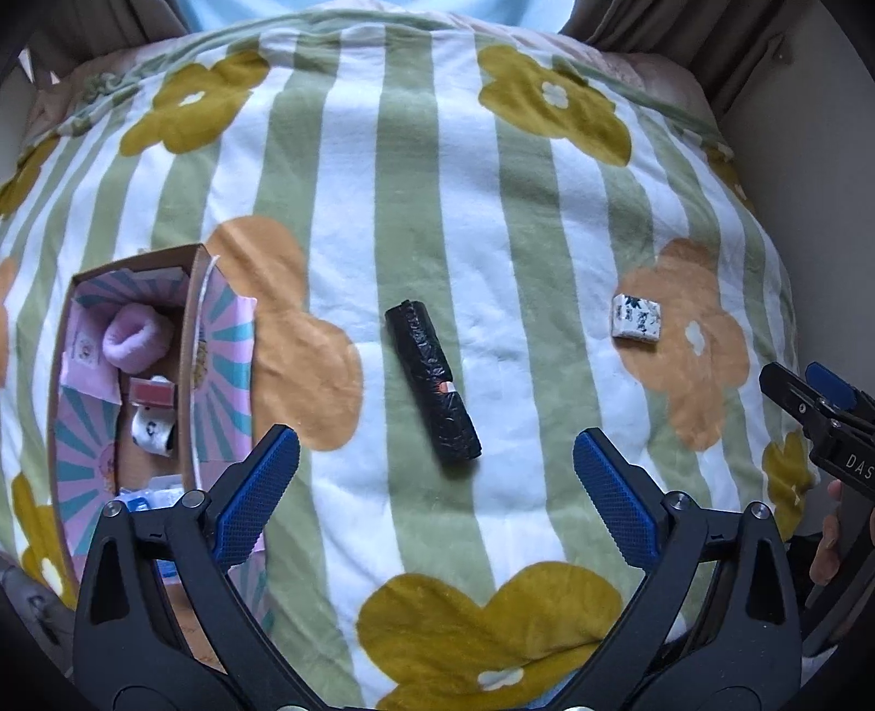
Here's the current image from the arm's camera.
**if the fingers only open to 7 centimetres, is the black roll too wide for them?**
No

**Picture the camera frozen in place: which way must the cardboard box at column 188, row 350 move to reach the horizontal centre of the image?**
Right

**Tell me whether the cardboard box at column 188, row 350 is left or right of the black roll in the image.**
Left

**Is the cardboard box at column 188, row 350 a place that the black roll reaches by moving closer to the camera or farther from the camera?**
Closer

